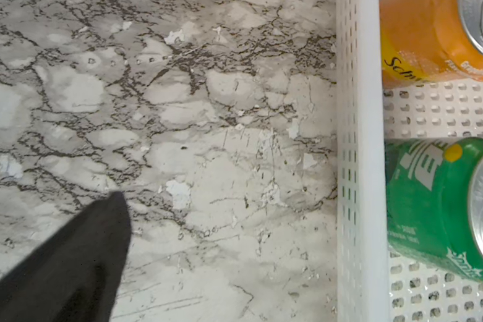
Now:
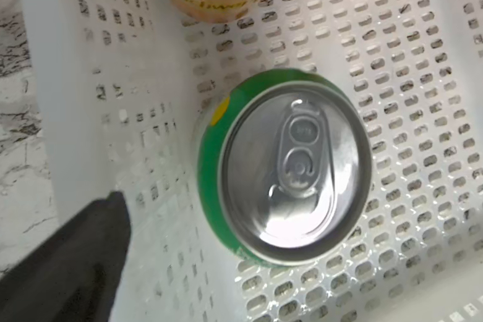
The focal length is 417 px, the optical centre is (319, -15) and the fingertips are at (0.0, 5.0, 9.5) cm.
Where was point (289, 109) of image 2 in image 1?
out of view
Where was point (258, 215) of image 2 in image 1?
[478, 230]
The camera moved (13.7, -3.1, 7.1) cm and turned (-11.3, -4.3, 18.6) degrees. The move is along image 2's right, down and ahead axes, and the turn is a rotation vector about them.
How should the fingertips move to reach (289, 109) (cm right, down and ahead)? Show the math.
Match in image 1: out of view, so can't triangulate
Estimated depth ≈ 14.4 cm
Right of the camera ≈ -1.0 cm
Down from the camera ≈ 4.0 cm
From the fingertips = (right, down, depth) - fingertips = (-1.0, 4.0, 14.4) - (0.0, 5.0, 9.5) = (-1.0, -1.0, 4.9) cm
Would closing now pinch that exact spot? no
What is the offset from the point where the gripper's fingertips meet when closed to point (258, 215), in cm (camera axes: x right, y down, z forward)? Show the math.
Match in image 1: (478, 230)
Lens distortion: small
With the camera's turn undone = (478, 230) rotated by (11.3, 4.3, -18.6) degrees = (556, 74)
Shift in x = 556 - 258 = 298 px
Pixels from centre = 556 - 319 = 237 px
Depth = (focal length × move right - pixels from centre × move ahead) / shift = (417 × 13.7 - 237 × 7.1) / 298 = (5712.9 - 1682.7) / 298 = 4030.2 / 298 = 13.5 cm
Right of the camera ≈ -2.0 cm
Down from the camera ≈ 7.0 cm
From the fingertips = (right, down, depth) - fingertips = (-2.0, 7.0, 13.5) - (0.0, 5.0, 9.5) = (-2.0, 2.0, 4.0) cm
Would closing now pinch that exact spot? no
